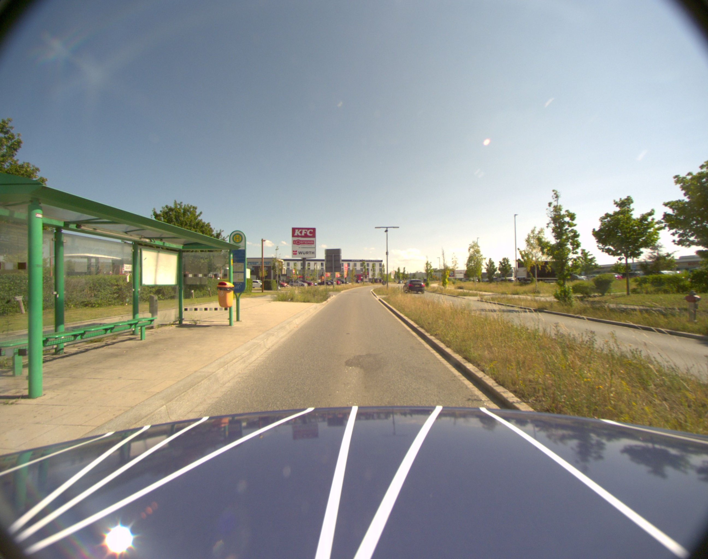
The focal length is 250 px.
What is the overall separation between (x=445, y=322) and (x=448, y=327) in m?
1.13

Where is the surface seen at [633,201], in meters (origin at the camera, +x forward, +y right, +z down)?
(16.23, 18.15, -5.25)

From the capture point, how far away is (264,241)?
89.8 feet

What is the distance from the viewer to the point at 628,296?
1589 centimetres

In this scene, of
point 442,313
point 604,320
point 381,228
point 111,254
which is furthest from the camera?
point 381,228

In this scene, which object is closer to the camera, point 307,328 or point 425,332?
point 425,332

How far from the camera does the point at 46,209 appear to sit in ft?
9.38

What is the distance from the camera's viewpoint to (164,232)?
453cm

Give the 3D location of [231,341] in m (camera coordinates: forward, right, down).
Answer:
(6.17, -3.07, 1.47)

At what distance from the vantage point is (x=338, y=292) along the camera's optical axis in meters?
31.2

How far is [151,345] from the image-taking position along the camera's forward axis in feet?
18.3

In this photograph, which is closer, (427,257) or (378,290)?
(378,290)

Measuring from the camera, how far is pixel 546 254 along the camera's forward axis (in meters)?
13.0

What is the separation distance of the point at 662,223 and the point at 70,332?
947 inches

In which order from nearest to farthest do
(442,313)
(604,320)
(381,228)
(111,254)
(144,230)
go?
(144,230)
(111,254)
(442,313)
(604,320)
(381,228)

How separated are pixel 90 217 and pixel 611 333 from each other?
12.6 meters

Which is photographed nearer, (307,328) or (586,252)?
(307,328)

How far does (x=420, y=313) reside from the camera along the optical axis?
9802mm

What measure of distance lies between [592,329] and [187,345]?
39.7 feet

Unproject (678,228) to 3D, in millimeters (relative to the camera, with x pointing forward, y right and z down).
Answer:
(12366, 16086, -2676)

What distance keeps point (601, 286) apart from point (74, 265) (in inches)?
1032

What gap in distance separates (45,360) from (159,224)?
1388cm

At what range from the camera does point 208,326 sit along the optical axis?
7901 millimetres
